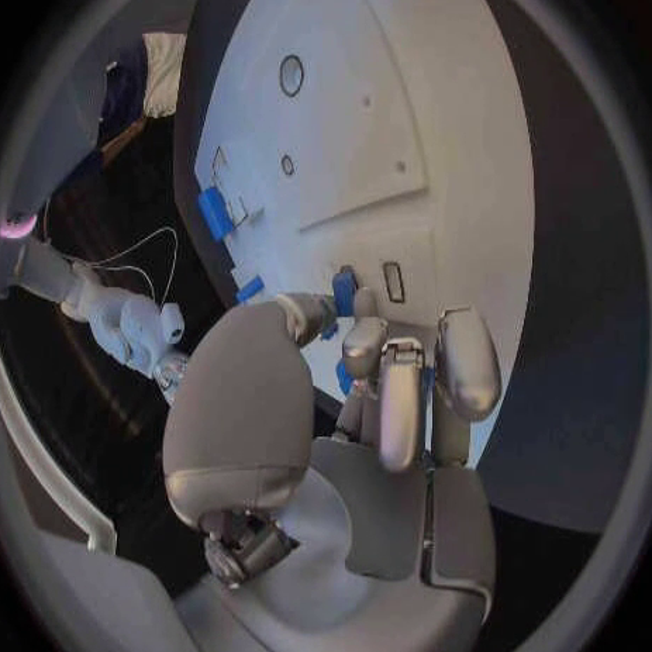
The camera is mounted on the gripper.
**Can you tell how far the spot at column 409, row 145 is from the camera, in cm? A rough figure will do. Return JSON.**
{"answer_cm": 7}

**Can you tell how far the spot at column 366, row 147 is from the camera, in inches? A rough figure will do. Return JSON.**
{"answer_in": 3}

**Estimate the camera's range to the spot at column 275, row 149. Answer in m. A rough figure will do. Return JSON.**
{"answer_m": 0.12}

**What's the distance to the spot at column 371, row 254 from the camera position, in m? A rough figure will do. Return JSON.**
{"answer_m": 0.12}

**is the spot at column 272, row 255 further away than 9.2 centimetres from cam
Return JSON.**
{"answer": true}

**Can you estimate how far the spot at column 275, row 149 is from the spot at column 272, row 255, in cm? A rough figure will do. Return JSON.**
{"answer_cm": 10}

